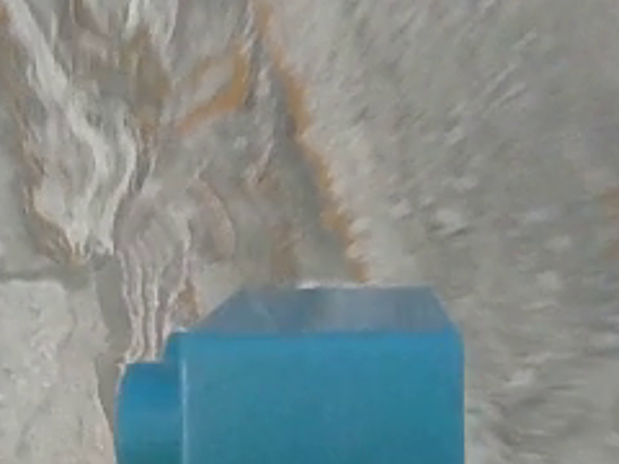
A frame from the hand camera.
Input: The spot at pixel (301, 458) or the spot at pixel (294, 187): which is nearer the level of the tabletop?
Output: the spot at pixel (294, 187)
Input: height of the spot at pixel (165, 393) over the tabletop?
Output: 12 cm
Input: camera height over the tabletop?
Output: 19 cm
